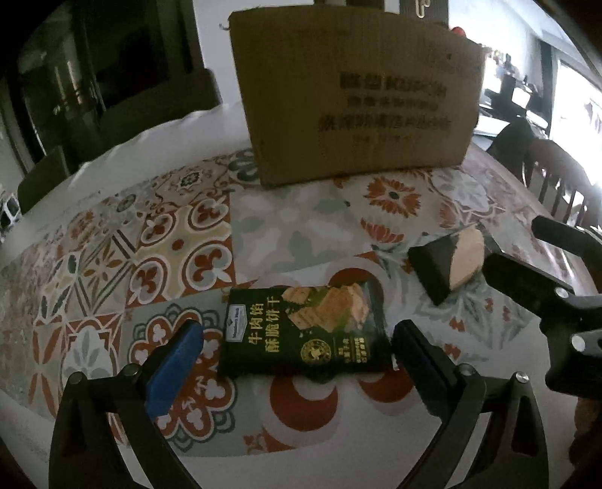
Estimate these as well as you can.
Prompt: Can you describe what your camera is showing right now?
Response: A dark green snack packet lies between black gripper fingers on a table with a patterned tile-style covering, with a cardboard box and another dark packet further back.

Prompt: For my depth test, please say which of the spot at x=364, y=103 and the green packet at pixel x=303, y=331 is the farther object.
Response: The spot at x=364, y=103

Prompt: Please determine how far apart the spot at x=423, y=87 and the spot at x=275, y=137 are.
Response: Around 13.0 centimetres

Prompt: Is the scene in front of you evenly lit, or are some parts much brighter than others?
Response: Uneven; dim with a bright right side

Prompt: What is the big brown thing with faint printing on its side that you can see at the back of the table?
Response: A cardboard box

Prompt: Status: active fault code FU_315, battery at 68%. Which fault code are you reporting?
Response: I'm reporting fault code FU_315.

